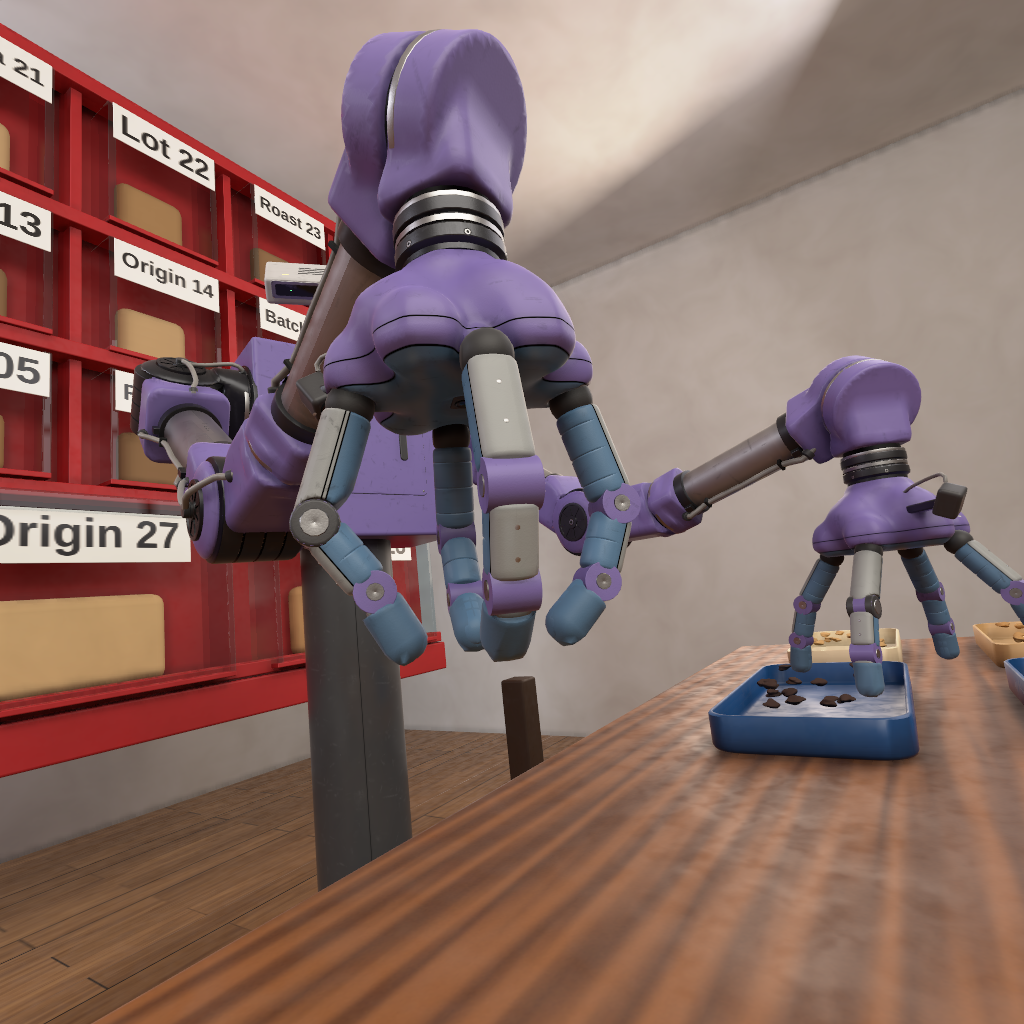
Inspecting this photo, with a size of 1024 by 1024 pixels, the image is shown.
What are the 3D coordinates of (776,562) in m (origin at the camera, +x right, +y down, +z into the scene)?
(1.549, 0.296, 3.446)

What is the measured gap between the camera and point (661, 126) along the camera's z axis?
296.4cm

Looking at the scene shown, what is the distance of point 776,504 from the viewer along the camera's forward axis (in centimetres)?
346.6

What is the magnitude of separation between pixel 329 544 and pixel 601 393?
13.195 ft

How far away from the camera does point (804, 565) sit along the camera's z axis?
3364 mm

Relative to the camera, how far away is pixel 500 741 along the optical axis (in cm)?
415.9

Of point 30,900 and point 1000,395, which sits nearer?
point 30,900

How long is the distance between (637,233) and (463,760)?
11.787ft

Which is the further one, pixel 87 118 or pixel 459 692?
pixel 459 692

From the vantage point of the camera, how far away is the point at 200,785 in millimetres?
3613

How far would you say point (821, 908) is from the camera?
0.37 meters

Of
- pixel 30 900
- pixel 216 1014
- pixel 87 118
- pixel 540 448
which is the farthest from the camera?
pixel 540 448

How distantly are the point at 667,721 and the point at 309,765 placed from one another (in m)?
3.82

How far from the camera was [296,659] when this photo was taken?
2368 mm

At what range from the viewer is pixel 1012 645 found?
1016 millimetres

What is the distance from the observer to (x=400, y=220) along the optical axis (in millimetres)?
298

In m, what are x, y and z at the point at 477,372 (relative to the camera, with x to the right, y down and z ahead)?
(-0.014, -0.055, 0.231)

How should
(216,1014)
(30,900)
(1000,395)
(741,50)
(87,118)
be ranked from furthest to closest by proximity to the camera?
(1000,395), (741,50), (30,900), (87,118), (216,1014)

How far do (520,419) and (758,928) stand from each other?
1.147 ft

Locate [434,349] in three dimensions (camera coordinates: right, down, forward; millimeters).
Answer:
(-32, -67, 244)

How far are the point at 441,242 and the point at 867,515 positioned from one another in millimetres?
485

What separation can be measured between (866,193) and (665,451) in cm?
179.6

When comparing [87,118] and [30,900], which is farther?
[30,900]
